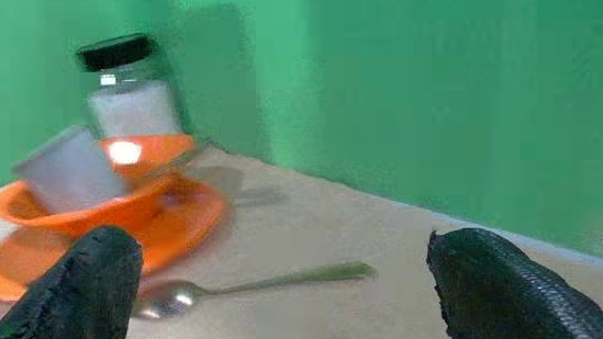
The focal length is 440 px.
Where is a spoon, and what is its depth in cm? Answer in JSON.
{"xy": [166, 300], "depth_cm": 35.4}
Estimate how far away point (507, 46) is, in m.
0.259
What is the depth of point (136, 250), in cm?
9.7
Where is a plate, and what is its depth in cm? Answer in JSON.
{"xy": [193, 207], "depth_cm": 44.6}
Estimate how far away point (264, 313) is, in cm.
32.0
